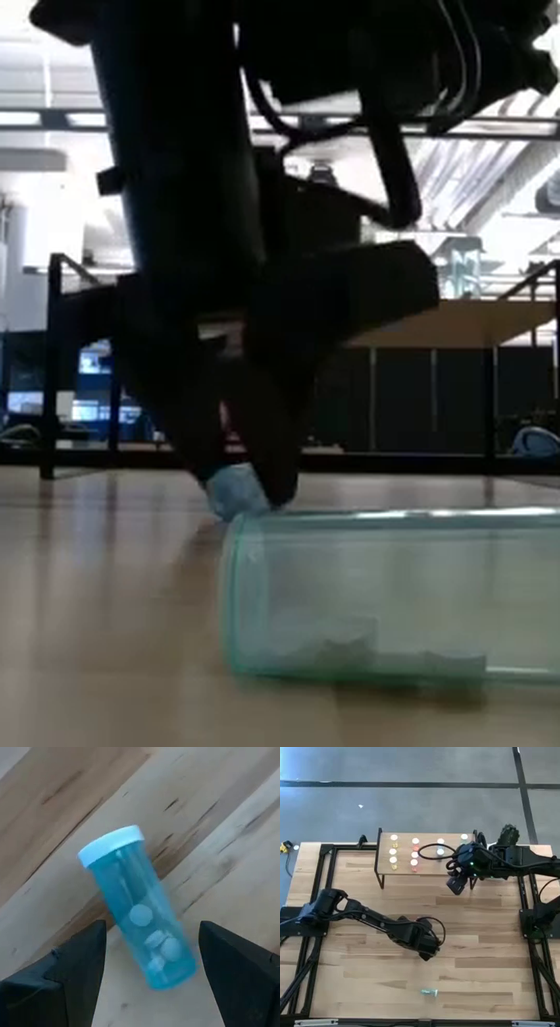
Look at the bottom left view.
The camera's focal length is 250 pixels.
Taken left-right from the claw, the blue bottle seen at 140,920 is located 0.8 cm to the left.
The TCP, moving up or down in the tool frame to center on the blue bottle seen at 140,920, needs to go 0.9 cm up.
